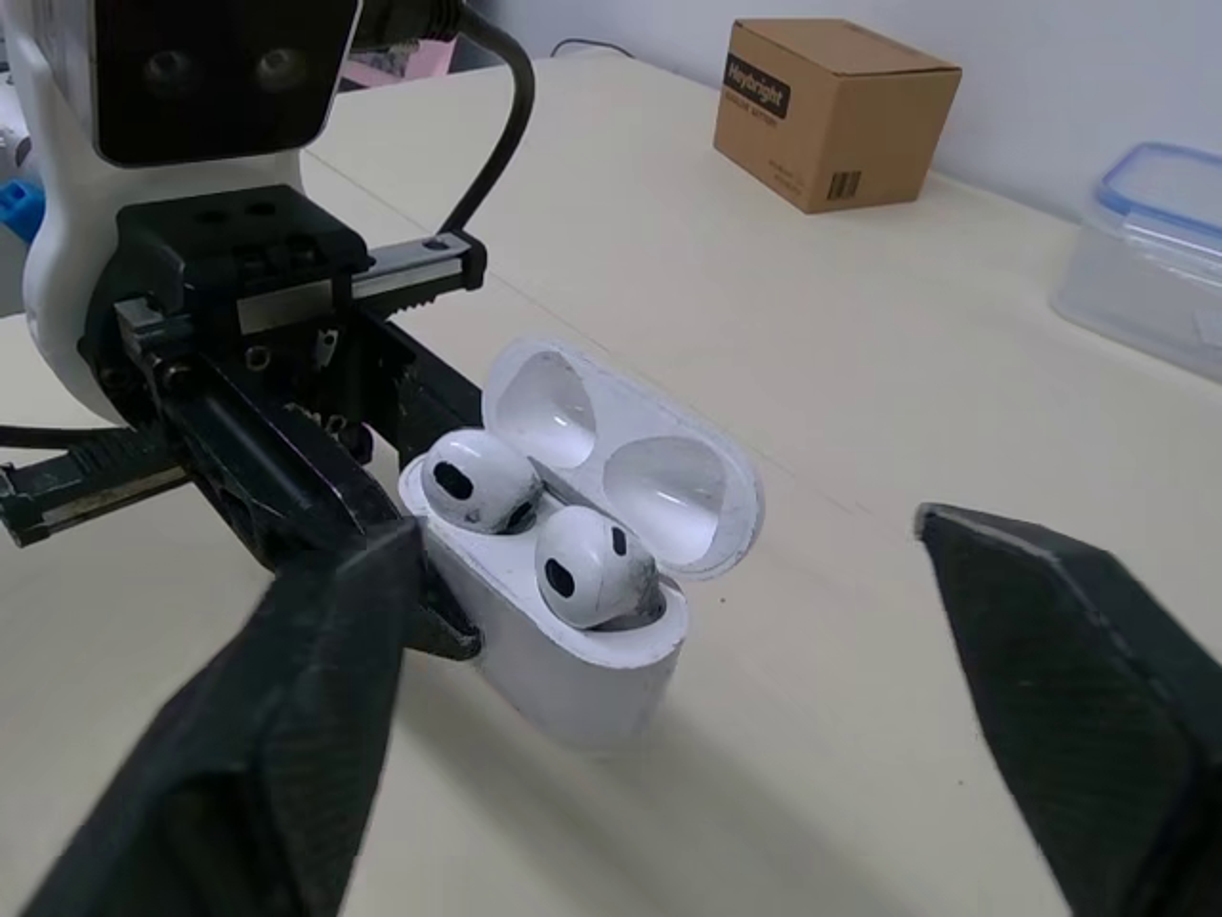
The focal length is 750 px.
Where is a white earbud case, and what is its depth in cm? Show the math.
Position in the image: (613, 447)
Edge pixels: (482, 672), (647, 389)
Size in the image = sqrt((647 - 482)^2 + (672 - 389)^2) = 328 px
Physical size: about 4.8 cm
Depth = focal length * physical size / size in the image = 750 * 4.8 / 328 = 11.0 cm
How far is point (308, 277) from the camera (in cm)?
14.6
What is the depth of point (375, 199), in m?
0.488
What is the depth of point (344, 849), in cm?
7.4
